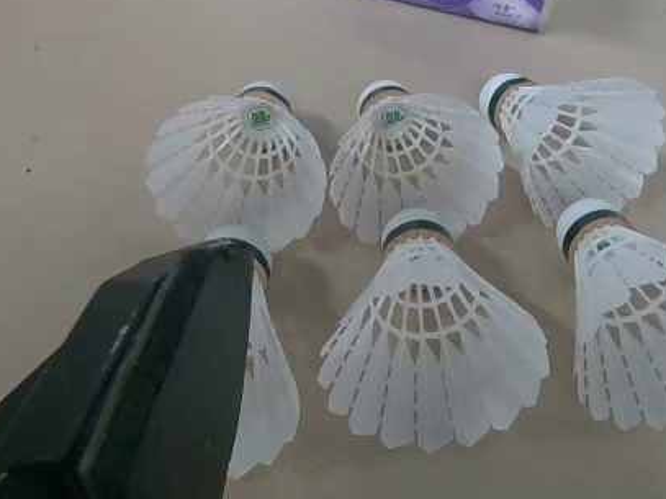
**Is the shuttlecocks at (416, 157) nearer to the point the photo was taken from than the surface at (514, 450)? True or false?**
false

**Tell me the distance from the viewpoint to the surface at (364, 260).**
23.3cm

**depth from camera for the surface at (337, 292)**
22.3cm

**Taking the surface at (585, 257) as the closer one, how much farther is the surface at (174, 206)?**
3.7cm

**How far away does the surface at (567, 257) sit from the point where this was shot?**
21.3cm

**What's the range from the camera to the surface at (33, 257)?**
23.6cm

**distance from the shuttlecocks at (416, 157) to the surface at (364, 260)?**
4.4cm

